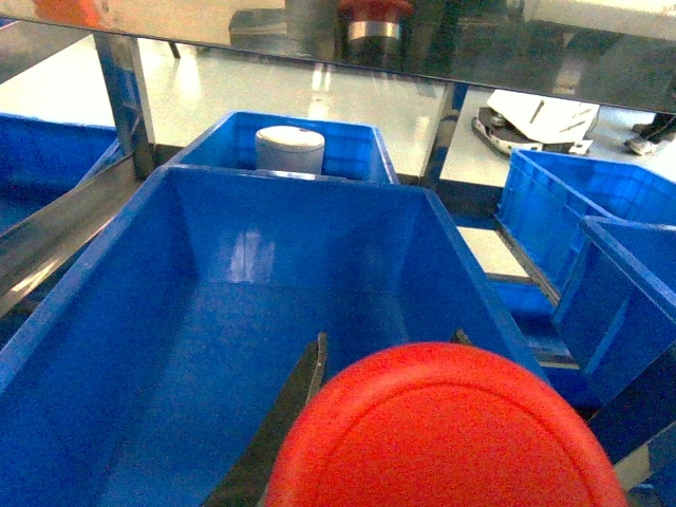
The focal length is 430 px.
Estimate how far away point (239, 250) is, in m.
0.59
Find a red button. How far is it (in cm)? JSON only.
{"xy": [444, 429], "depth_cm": 7.3}
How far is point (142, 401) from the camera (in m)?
0.43
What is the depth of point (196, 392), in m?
0.46
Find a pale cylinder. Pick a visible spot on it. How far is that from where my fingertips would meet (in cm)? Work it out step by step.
Where the fingertips would meet: pixel (385, 358), depth ≈ 10.0 cm
Pale cylinder: pixel (290, 148), depth ≈ 83.3 cm
Forward = object depth − fingertip depth = 83.3 − 10.0 = 73.3 cm
Right of the fingertips ≈ -12.0 cm
Down from the fingertips ≈ -24.5 cm
Total distance = √(forward² + right² + down²) = √(73.3² + (-12.0)² + (-24.5)²) = 78.2 cm
